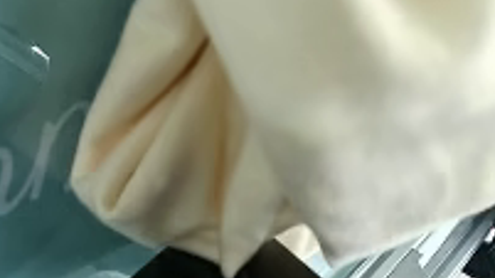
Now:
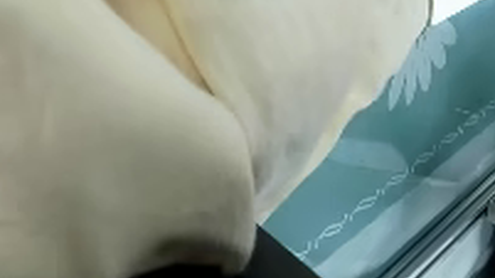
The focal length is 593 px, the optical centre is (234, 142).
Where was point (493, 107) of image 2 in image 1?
out of view
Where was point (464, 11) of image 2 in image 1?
out of view
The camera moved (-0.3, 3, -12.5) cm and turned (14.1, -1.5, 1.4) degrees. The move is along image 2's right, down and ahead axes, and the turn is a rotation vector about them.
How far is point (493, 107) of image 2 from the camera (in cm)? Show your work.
Match in image 1: out of view, so can't triangulate
Depth ≈ 48.2 cm
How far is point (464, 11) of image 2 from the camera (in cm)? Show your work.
Match in image 1: out of view, so can't triangulate
Depth ≈ 39.5 cm
